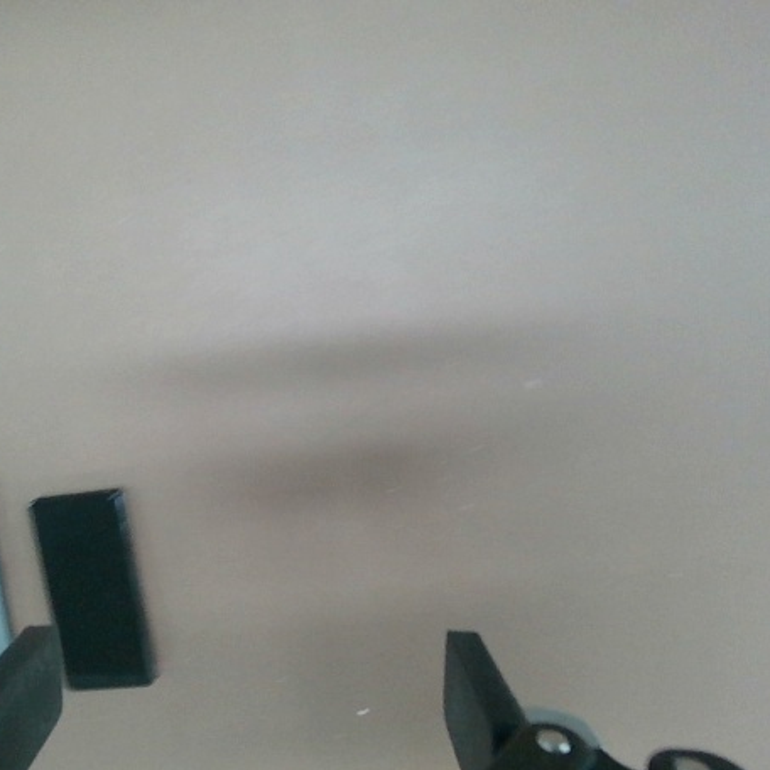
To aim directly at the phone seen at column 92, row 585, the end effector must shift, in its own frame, down.
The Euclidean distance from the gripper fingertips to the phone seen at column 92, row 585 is 15 in.
